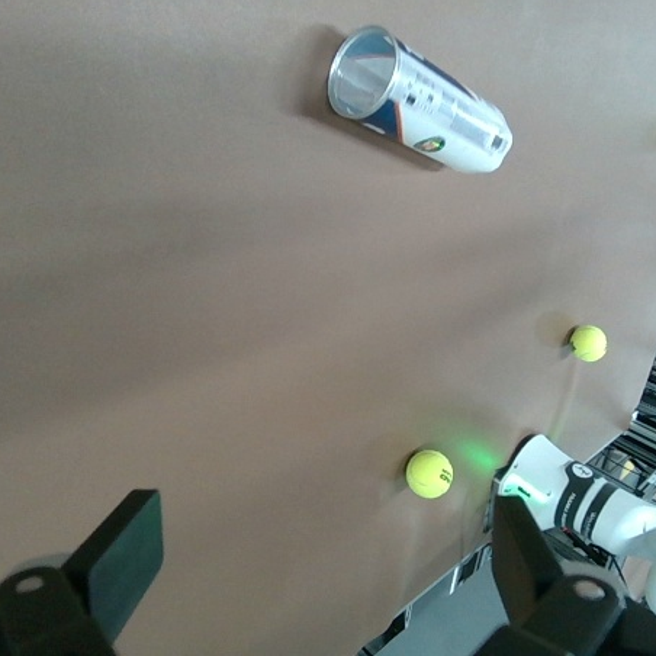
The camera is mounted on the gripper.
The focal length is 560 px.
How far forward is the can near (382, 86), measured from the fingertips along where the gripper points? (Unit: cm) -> approx. 34.2 centimetres
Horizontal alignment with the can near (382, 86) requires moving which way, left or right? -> right
